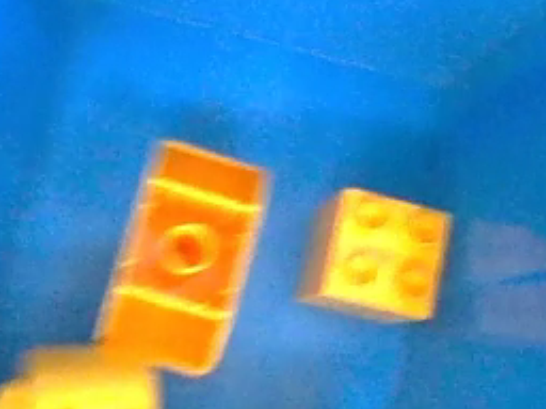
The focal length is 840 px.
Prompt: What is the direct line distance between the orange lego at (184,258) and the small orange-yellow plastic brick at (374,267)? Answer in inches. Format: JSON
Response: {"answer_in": 2.1}

